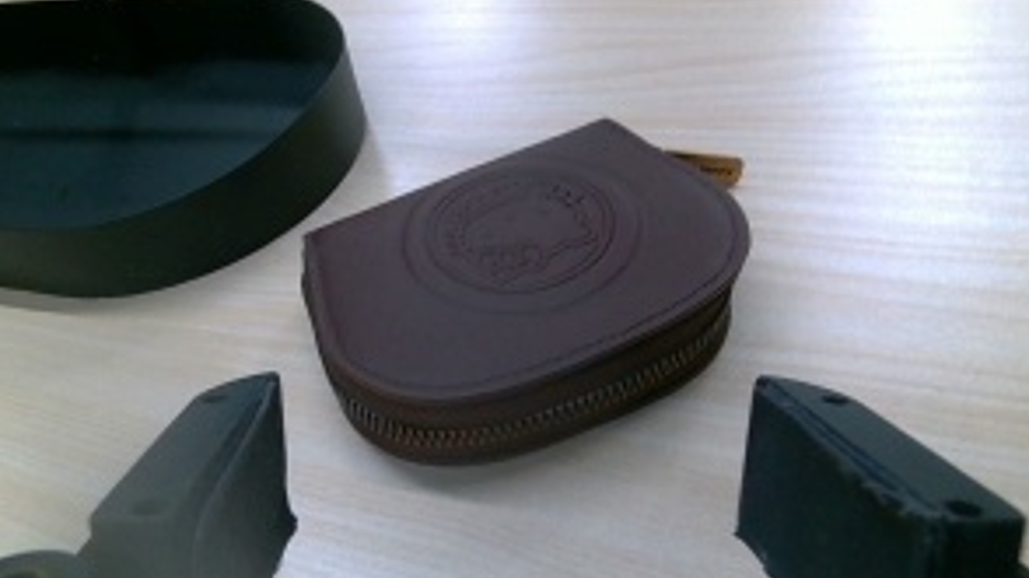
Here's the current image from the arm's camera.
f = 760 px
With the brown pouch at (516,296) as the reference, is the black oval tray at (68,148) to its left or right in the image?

left

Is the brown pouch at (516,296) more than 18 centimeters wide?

no

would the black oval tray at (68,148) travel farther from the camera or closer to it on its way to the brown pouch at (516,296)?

closer

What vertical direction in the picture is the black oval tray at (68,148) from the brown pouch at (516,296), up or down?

up

